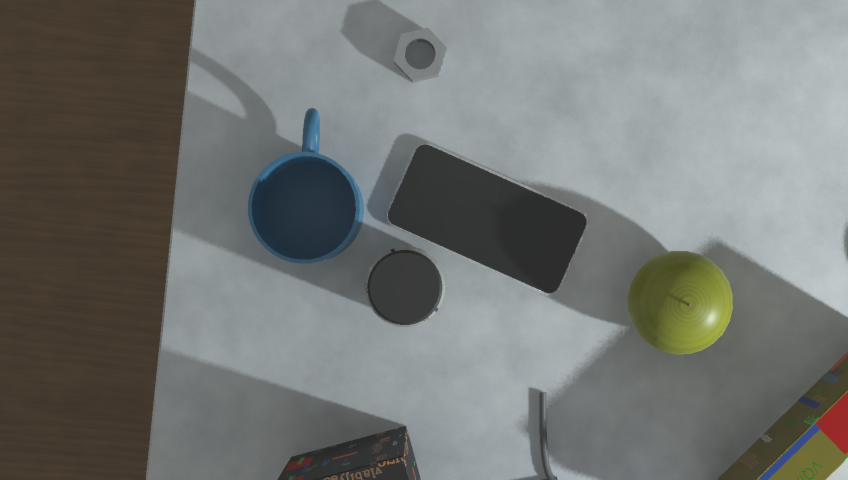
Question: Tell me the distance from the camera to the mug at pixel column 305, row 203.
[A] 1.23 m [B] 5.79 m [C] 2.66 m [D] 12.59 m
Answer: A

Question: I want to know how far the phone at pixel column 487, row 218 is from the camera.
[A] 1.22 m [B] 2.59 m
Answer: A

Question: Can you estimate how far the mug at pixel column 305, row 203 is from the jar at pixel column 405, row 286?
[A] 0.16 m [B] 0.24 m
Answer: A

Question: From this vantage point, how far off is the jar at pixel column 405, row 286?
[A] 2.39 m [B] 1.10 m
Answer: B

